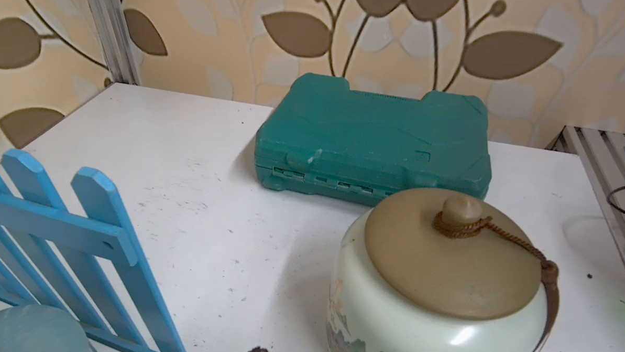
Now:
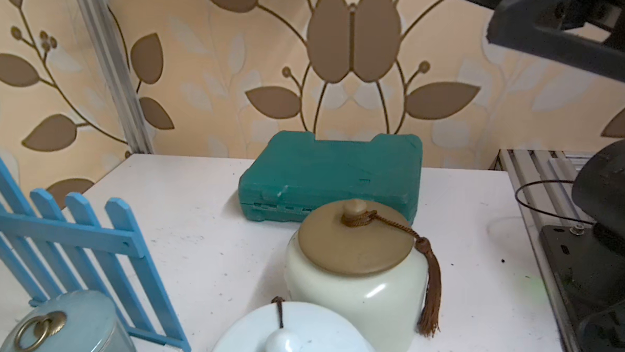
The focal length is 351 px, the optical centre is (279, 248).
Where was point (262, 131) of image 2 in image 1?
[279, 71]
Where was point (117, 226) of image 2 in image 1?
[93, 215]
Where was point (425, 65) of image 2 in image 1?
[500, 6]
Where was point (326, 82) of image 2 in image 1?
[368, 15]
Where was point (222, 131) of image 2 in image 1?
[228, 65]
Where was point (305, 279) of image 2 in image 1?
[374, 306]
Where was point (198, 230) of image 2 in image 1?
[200, 195]
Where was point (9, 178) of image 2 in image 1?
out of view
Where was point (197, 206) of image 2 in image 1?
[197, 162]
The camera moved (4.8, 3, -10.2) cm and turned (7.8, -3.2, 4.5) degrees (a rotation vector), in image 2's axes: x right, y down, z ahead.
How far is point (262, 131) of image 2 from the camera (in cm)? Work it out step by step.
Same point in image 1: (279, 71)
Lens distortion: small, but non-square pixels can throw off triangulation
Depth ≈ 71.3 cm
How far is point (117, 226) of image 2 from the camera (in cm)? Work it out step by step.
Same point in image 1: (93, 215)
Lens distortion: small
Without the rotation = (93, 215) rotated by (-7.8, 3.2, -4.5) degrees = (117, 277)
Shift in y = 277 - 226 = 51 px
Pixels from centre = 277 - 248 = 29 px
Depth = (focal length * move down - pixels from centre * move ahead) / shift = (351 * 3 - 29 * (-10.2)) / 51 = (1053 - (-295.8)) / 51 = 1348.8 / 51 = 26.4 cm
